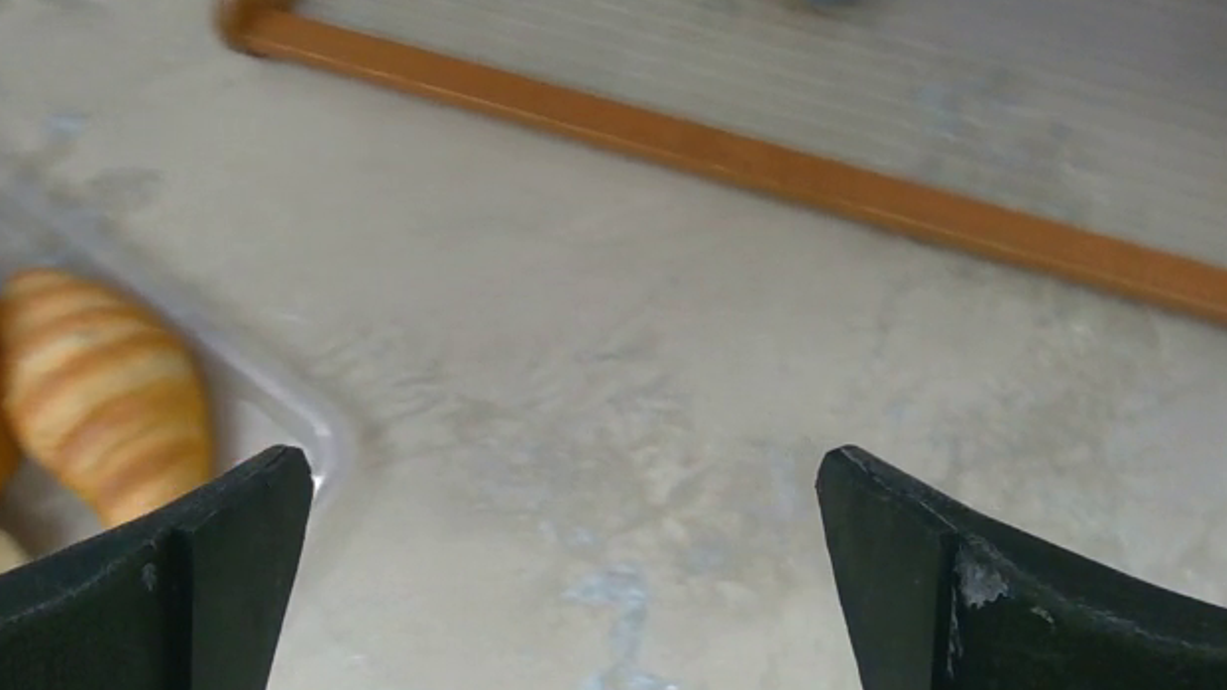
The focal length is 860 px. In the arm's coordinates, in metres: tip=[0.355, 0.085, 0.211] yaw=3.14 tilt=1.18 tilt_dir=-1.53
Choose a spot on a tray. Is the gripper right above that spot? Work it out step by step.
Tray: pixel (16, 229)
Where the gripper would land: (632, 552)
Gap right in the picture ≈ -0.283 m
Gap up in the picture ≈ 0.152 m
Picture right, in the arm's axes = (cos(yaw), sin(yaw)) = (cos(3.14), sin(3.14)) = (-1.000, 0.002)
Picture up, in the arm's axes = (-sin(yaw), cos(yaw)) = (-0.002, -1.000)
Move = gap right × picture right + gap up × picture up = -0.283 × (-1.000, 0.002) + 0.152 × (-0.002, -1.000) = (0.283, -0.153) m
Goal = tip + move = (0.355, 0.085) + (0.283, -0.153) = (0.638, -0.068) m
Length of the move = √(0.283² + (-0.153)²) = 0.322 m
Lined up (within 0.02 m)? 0.322 ≥ 0.02, so no
